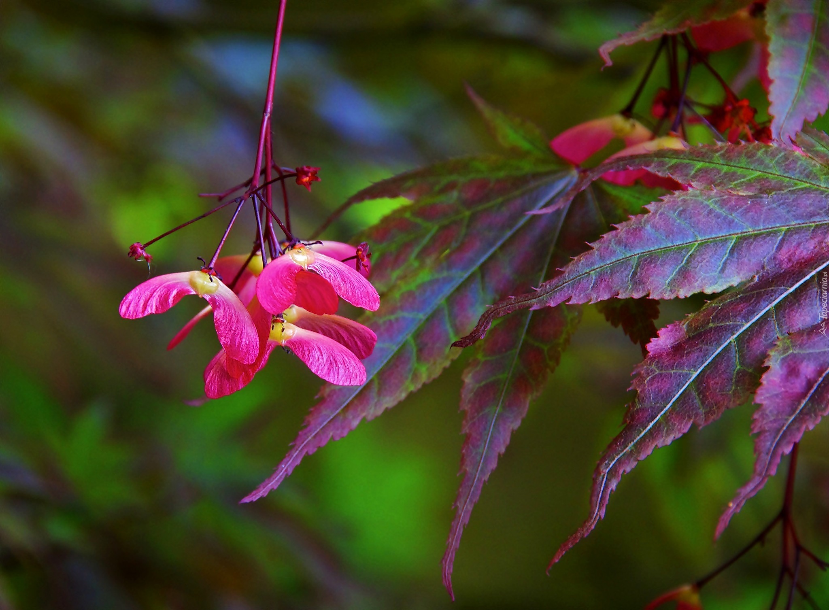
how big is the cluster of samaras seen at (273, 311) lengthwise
4.4 cm

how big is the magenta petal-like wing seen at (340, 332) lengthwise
1.5 cm

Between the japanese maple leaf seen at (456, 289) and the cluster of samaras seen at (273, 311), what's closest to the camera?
The cluster of samaras

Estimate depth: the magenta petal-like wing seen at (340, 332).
16.8 cm

